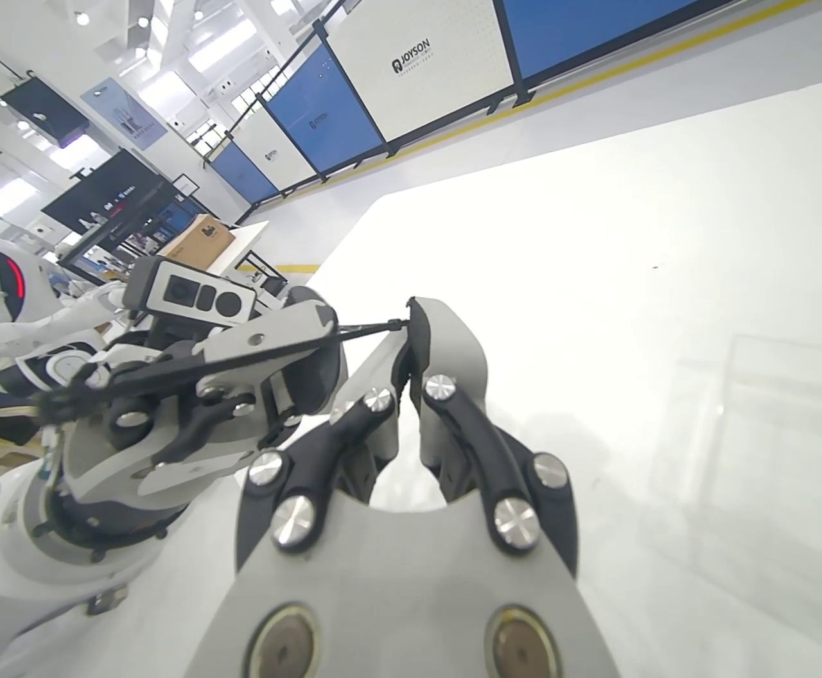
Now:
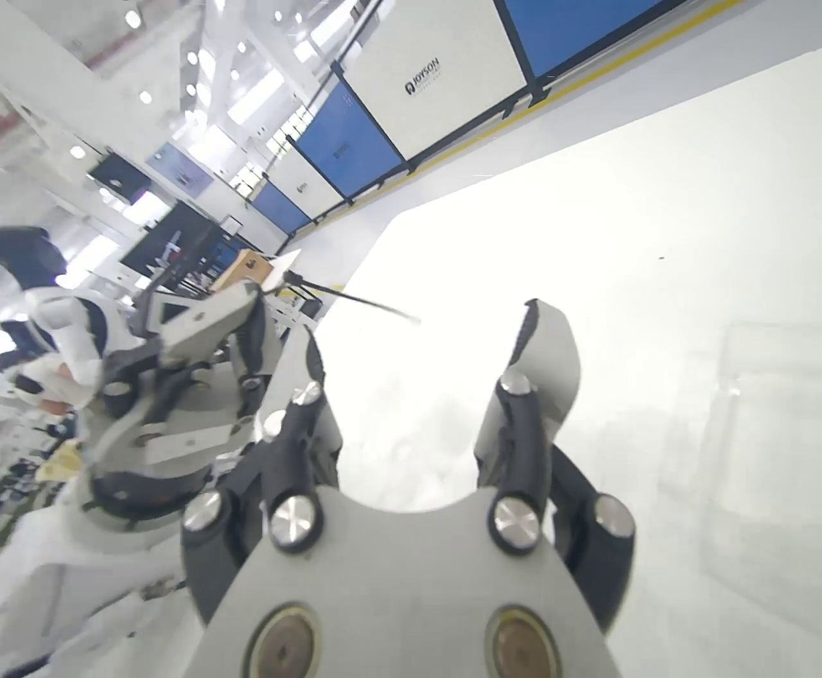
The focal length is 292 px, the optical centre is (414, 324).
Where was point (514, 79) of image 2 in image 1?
[502, 76]
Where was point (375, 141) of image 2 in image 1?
[355, 117]
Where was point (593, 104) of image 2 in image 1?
[572, 114]
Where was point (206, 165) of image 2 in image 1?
[158, 113]
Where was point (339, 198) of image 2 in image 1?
[311, 171]
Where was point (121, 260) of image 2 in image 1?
[43, 210]
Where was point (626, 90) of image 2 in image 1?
[603, 106]
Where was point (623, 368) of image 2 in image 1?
[617, 371]
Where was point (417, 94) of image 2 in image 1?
[404, 73]
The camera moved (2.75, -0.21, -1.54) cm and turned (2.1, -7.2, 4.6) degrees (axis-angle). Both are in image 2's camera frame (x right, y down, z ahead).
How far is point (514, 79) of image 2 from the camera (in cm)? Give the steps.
Same point in image 1: (502, 76)
Lens distortion: small
With the camera's turn undone = (502, 76) rotated by (-2.1, 7.2, -4.6) degrees = (520, 76)
Parallax in x = 520 - 514 = 6 px, too small to triangulate
Depth ~ 194.7 cm
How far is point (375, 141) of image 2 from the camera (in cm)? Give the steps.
Same point in image 1: (355, 117)
Lens distortion: small
With the camera's turn undone = (355, 117) rotated by (-2.1, 7.2, -4.6) degrees = (378, 140)
Parallax in x = 378 - 375 = 3 px, too small to triangulate
Depth ~ 279.8 cm
